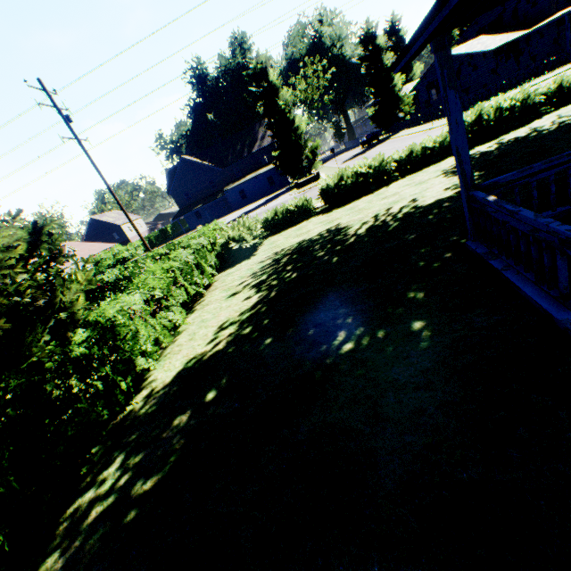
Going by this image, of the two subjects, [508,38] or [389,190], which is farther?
[508,38]

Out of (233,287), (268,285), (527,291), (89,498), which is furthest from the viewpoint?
(233,287)

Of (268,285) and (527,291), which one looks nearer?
(527,291)

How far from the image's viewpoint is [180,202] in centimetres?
5116

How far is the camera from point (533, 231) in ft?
11.5

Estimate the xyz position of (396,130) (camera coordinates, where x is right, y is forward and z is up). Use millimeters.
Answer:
(17982, 46219, 25059)

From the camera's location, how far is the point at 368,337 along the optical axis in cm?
466

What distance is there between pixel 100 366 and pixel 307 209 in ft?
41.0

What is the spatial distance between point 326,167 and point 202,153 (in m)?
23.8

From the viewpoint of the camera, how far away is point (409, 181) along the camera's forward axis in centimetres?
1295

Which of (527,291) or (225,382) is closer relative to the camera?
(527,291)

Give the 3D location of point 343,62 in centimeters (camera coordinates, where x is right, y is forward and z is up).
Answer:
(1402, 6850, 5362)

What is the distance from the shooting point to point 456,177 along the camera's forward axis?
413 inches

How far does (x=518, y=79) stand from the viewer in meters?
27.1

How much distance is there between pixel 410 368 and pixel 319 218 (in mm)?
11414

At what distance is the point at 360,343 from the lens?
15.1 feet

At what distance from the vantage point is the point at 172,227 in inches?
2539

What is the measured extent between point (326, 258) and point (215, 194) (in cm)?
4419

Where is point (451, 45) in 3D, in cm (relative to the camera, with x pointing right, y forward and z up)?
(3606, 6188, 5192)

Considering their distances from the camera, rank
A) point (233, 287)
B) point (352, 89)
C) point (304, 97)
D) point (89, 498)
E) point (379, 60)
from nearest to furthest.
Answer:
point (89, 498)
point (233, 287)
point (379, 60)
point (304, 97)
point (352, 89)

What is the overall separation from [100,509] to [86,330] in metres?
3.48

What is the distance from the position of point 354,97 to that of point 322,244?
266ft

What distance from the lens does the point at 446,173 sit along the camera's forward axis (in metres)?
11.5
